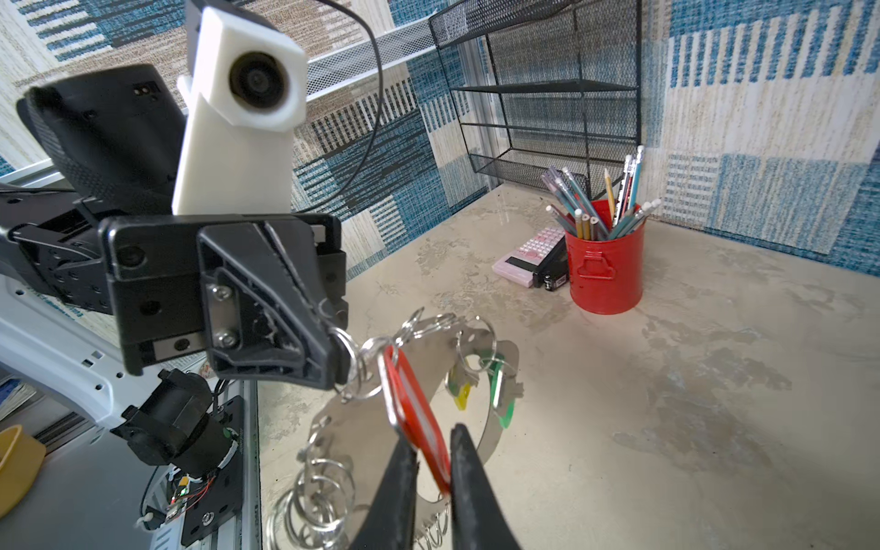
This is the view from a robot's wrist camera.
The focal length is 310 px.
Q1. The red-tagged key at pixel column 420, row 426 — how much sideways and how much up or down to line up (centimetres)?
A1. 0.3 cm left; 1.1 cm up

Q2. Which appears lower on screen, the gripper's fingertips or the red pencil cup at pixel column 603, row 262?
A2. the gripper's fingertips

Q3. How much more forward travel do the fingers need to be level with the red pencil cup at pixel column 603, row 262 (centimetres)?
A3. about 27.2 cm

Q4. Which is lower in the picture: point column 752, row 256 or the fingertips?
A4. the fingertips

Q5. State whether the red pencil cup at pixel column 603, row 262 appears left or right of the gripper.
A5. right

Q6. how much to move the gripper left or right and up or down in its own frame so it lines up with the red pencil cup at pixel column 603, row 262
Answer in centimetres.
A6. 20.6 cm right; 7.1 cm down

